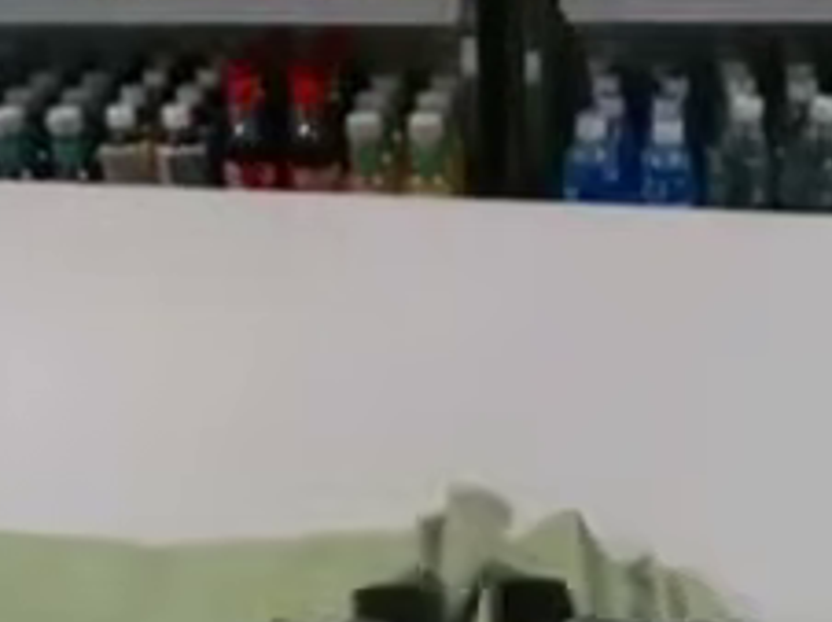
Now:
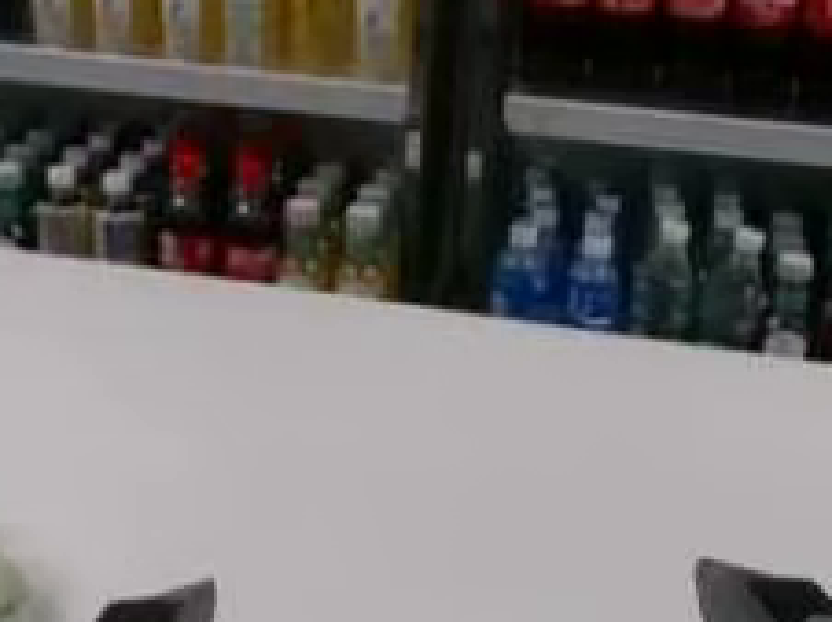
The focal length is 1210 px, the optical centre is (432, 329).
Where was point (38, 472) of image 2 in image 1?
[117, 398]
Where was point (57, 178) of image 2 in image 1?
[116, 118]
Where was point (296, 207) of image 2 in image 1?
[356, 123]
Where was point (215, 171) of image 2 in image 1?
[271, 94]
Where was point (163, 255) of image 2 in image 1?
[227, 184]
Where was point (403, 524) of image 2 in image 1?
[489, 418]
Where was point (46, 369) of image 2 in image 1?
[116, 297]
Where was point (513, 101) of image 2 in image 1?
out of view
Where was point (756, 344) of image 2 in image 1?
out of view
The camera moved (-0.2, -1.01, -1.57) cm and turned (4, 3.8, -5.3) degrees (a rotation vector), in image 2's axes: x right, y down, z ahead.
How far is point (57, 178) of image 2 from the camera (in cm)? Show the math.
Same point in image 1: (116, 118)
Lens distortion: small
Without the rotation = (116, 118) rotated by (-4, -3.8, 5.3) degrees = (50, 169)
Parallax in y = 169 - 178 = -9 px, too small to triangulate
Depth by eye: about 140.1 cm
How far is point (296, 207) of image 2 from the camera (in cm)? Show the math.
Same point in image 1: (356, 123)
Lens distortion: small
Without the rotation = (356, 123) rotated by (-4, -3.8, 5.3) degrees = (292, 198)
Parallax in y = 198 - 207 = -9 px, too small to triangulate
Depth by eye: about 138.1 cm
